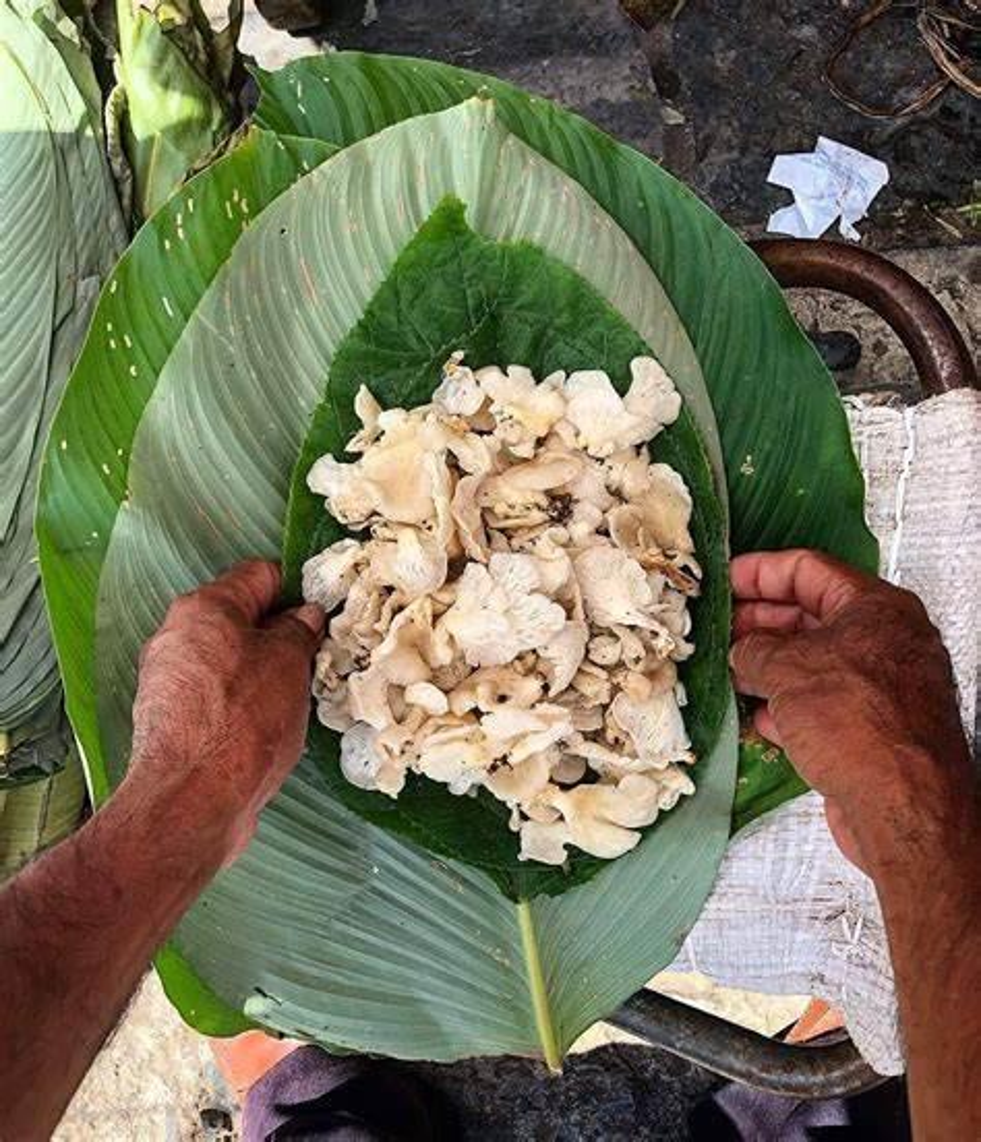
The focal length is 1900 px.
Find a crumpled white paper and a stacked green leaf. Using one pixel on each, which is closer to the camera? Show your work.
Crumpled white paper: at (826, 189), depth ~ 107.6 cm
Stacked green leaf: at (272, 387), depth ~ 76.1 cm
Comparison: 76.1 < 107.6
Answer: stacked green leaf
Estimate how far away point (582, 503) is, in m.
0.749
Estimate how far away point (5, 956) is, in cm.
60.0
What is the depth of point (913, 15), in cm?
108.8
